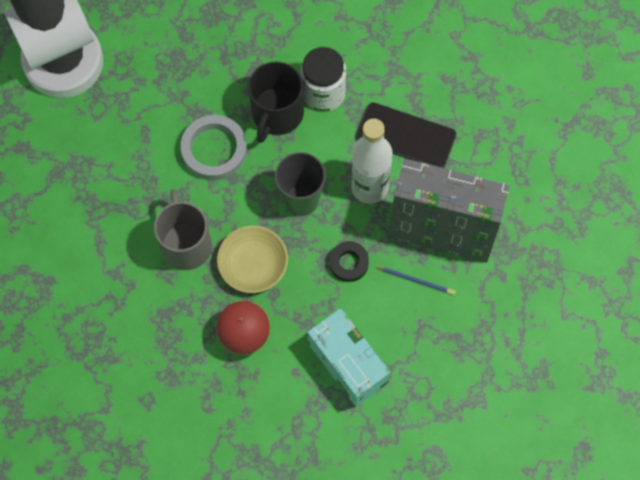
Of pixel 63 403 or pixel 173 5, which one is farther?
pixel 173 5

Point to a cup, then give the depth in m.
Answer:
(300, 182), 2.240 m

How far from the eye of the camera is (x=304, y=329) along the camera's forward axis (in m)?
2.174

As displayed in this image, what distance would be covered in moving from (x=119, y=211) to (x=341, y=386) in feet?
1.500

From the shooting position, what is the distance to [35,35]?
2.155m

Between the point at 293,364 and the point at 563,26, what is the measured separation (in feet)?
2.402

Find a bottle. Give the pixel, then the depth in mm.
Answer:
(371,164), 2098 mm

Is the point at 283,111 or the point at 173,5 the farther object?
the point at 173,5

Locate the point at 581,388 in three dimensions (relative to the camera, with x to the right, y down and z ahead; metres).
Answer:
(0.400, 0.227, 2.139)

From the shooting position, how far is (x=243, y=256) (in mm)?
2210

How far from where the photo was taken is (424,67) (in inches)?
91.28

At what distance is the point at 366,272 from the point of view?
2.203 m

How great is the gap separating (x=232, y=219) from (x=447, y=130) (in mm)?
378

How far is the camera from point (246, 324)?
2099 mm

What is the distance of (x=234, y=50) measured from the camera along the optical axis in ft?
7.652

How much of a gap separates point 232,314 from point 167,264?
0.168 m

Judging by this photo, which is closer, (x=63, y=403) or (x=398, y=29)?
(x=63, y=403)

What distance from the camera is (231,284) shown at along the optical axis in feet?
7.125

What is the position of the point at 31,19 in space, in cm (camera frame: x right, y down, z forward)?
(-44.0, -33.6, 213.3)
